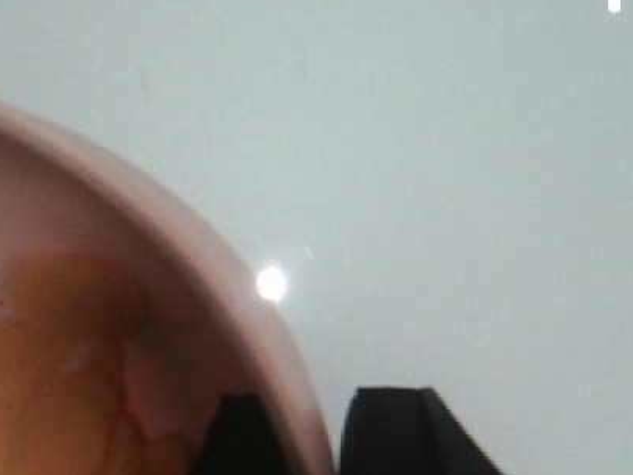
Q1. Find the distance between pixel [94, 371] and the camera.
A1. 146 mm.

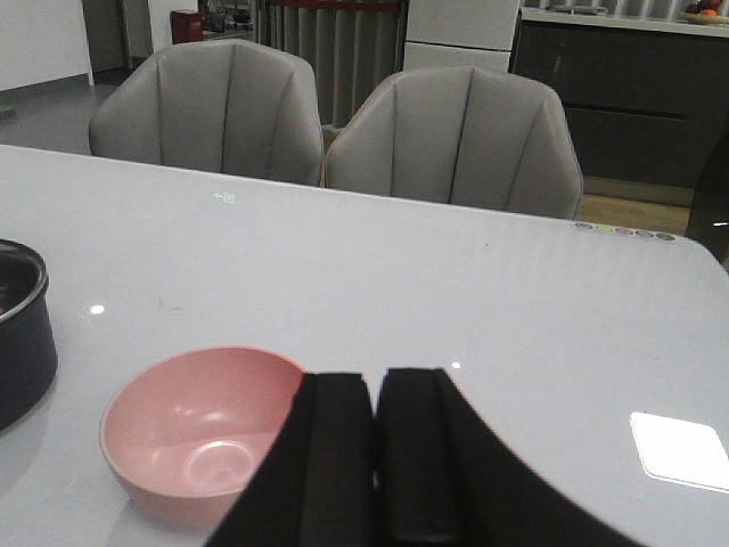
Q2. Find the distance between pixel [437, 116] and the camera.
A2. 1135 mm.

